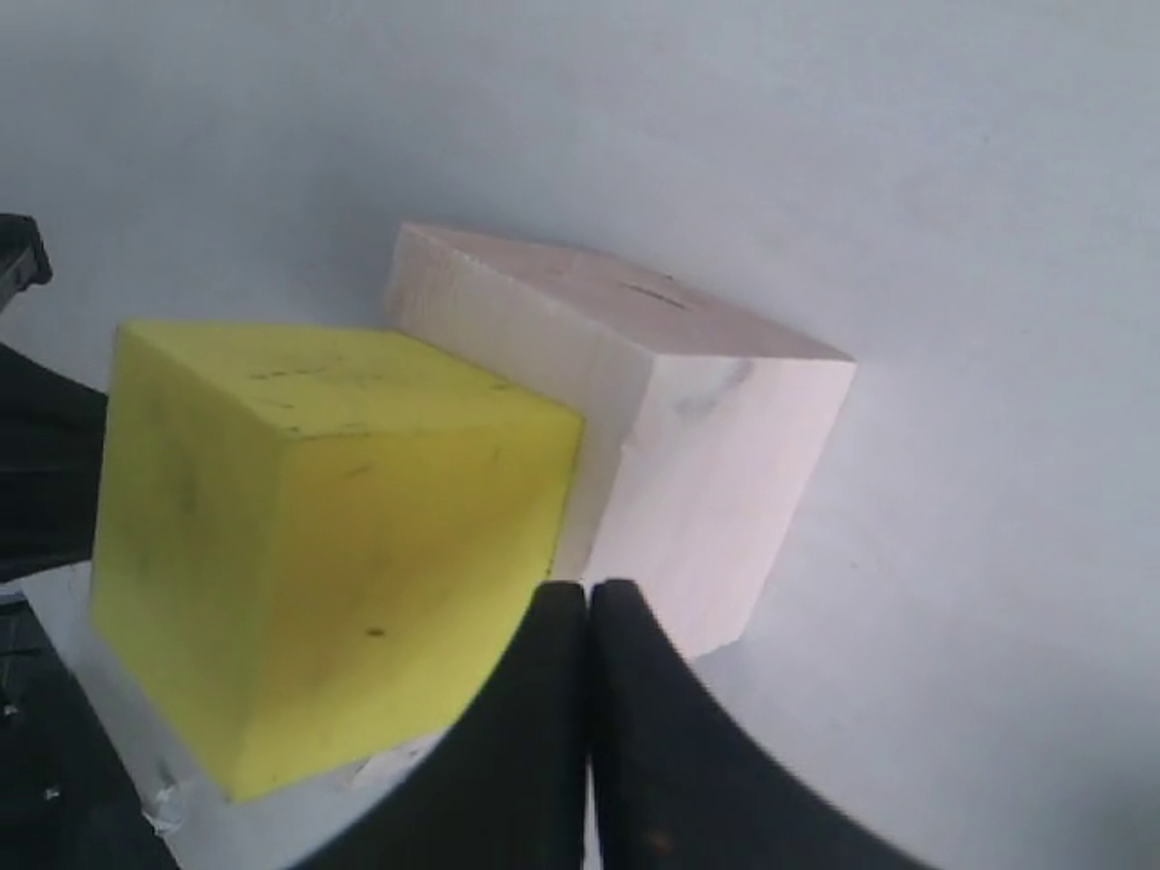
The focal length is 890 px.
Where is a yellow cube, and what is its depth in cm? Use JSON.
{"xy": [332, 502], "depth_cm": 13.0}
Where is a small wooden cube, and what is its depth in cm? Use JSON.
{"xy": [707, 403], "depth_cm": 17.2}
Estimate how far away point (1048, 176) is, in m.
0.188
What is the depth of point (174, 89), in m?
0.446
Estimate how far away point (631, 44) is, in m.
0.259
